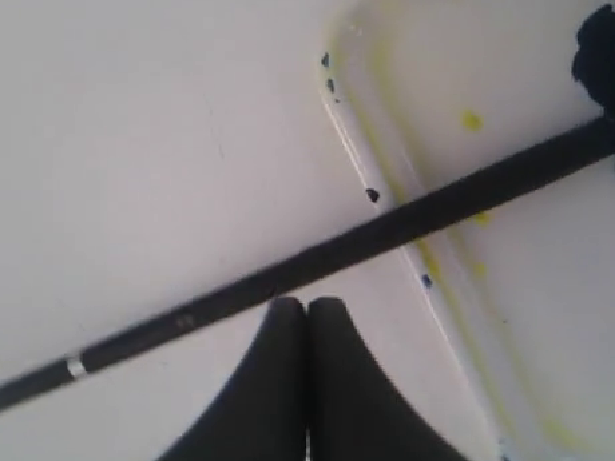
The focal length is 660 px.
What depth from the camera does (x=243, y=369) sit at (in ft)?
0.305

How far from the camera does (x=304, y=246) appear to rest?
0.242 m

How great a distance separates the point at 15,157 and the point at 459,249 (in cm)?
17.1

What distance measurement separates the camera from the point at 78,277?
0.254 meters

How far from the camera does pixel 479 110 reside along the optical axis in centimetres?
23.0

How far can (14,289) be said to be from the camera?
258 millimetres

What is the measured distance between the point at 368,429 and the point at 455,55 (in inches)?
7.03

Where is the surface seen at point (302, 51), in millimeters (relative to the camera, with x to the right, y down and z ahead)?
(-2, -65, 235)

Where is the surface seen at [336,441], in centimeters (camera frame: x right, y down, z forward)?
(0.3, 2.4, 7.7)

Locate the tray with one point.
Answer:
[515, 279]

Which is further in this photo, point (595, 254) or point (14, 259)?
point (14, 259)

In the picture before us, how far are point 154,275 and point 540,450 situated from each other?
151 mm

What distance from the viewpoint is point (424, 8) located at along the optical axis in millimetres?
229

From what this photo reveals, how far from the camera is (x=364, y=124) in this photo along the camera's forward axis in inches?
9.21

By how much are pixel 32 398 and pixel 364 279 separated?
0.447 ft

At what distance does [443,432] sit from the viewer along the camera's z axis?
24.3 centimetres

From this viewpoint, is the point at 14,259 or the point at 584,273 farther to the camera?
the point at 14,259
